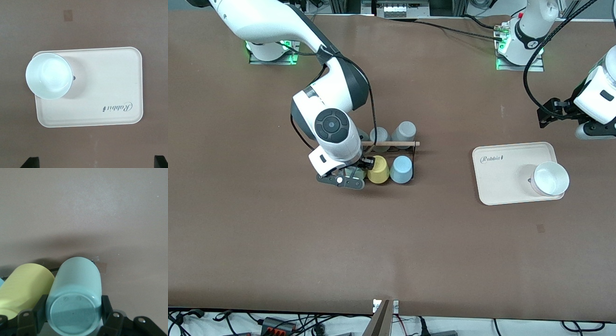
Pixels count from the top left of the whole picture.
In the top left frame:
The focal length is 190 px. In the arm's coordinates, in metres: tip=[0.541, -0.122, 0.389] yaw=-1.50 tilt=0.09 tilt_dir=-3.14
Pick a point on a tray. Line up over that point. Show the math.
Tray: pixel (108, 90)
Going straight down, the gripper lands at: (107, 84)
Offset right in the image ~ 0.004 m
Offset up in the image ~ -0.018 m
Image right, in the arm's axes = (cos(yaw), sin(yaw)) = (cos(-1.50), sin(-1.50)) = (0.071, -0.997)
Image up, in the arm's axes = (-sin(yaw), cos(yaw)) = (0.997, 0.071)
Move = offset right * image right + offset up * image up = 0.004 * (0.071, -0.997) + (-0.018) * (0.997, 0.071) = (-0.018, -0.005) m
Target = tip + move = (0.541, -0.122) + (-0.018, -0.005) = (0.523, -0.127) m
Distance to move = sqrt((-0.018)**2 + (-0.005)**2) = 0.019 m
Lined up before the move (within 0.02 m)? 0.019 < 0.02, so yes
